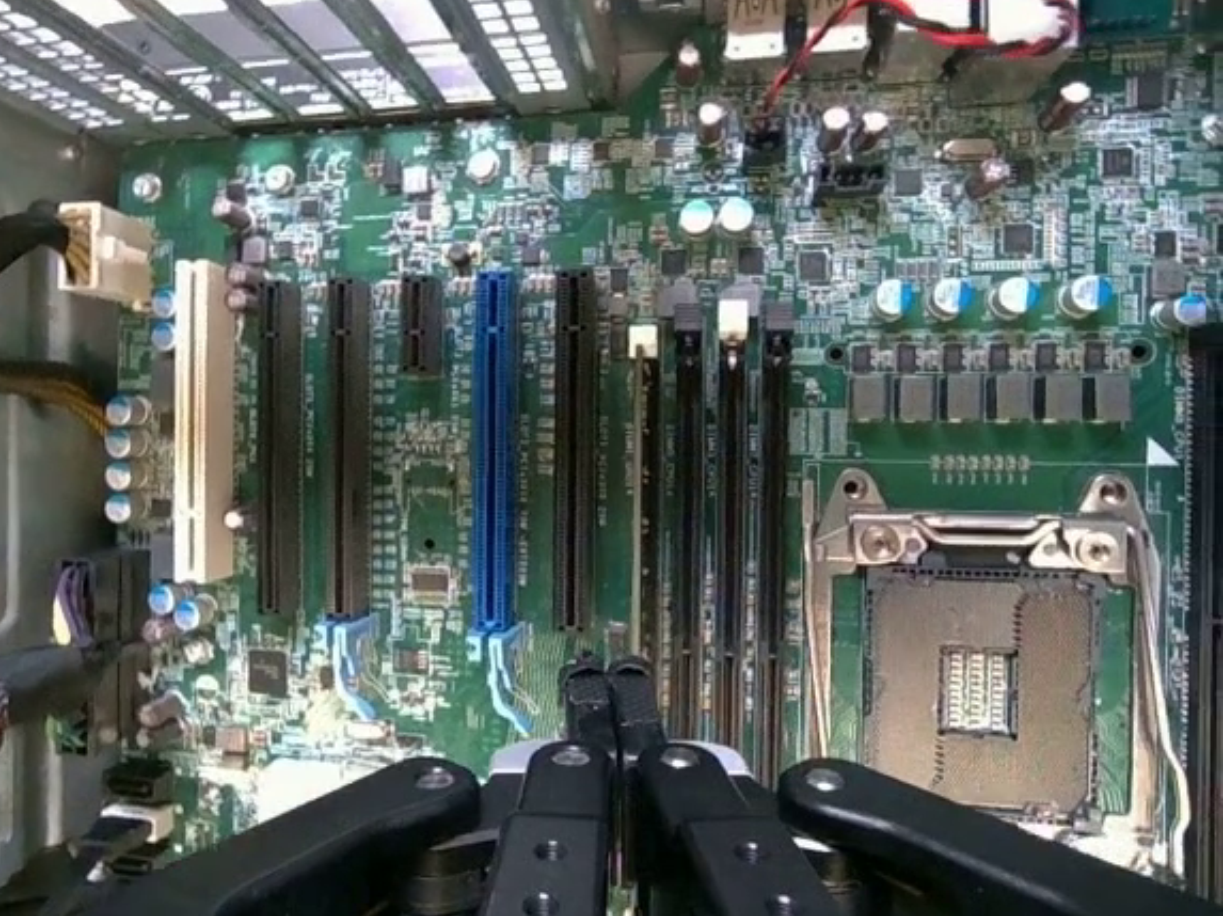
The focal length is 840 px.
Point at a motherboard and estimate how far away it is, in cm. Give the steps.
Location: (799, 411)
Edges: (112, 431), (1189, 457)
Size in the image = √((1189 − 112)² + (457 − 431)²) = 1077 px
Real size ≈ 27.1 cm
Distance from the camera = focal length × real size / size in the image = 840 × 27.1 / 1077 = 21.1 cm
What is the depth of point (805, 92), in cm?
20.4
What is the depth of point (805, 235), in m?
0.204
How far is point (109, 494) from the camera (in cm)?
24.7
